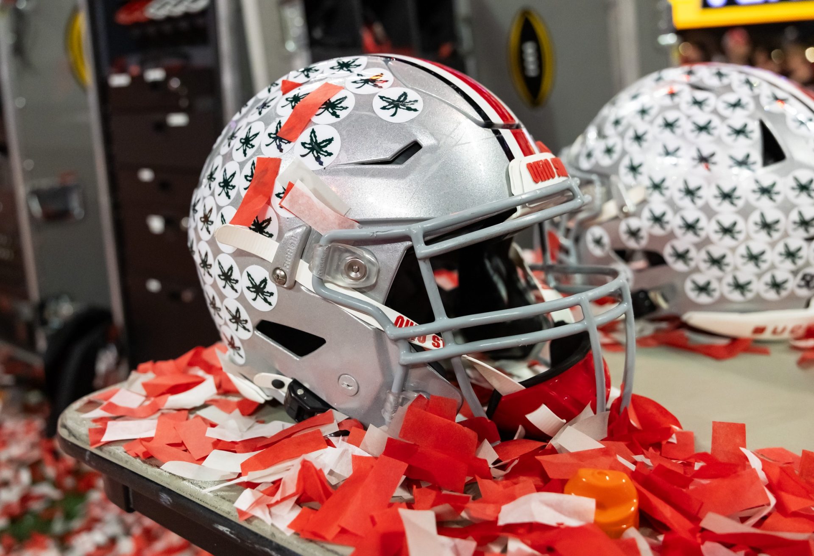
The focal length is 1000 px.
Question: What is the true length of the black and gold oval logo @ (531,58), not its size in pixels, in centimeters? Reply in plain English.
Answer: Maybe 15.9 centimeters.

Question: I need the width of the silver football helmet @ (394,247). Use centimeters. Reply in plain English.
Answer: Best guess: 25.3 centimeters.

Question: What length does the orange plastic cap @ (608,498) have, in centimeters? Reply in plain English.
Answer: around 4.7 centimeters

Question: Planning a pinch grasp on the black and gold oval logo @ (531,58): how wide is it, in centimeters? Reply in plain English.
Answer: roughly 7.3 centimeters

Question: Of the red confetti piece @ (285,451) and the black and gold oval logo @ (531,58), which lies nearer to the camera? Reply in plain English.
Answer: The red confetti piece is closer to the camera.

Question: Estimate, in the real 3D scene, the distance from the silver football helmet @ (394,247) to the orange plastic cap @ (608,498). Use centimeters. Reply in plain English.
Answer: Best guess: 20.4 centimeters.

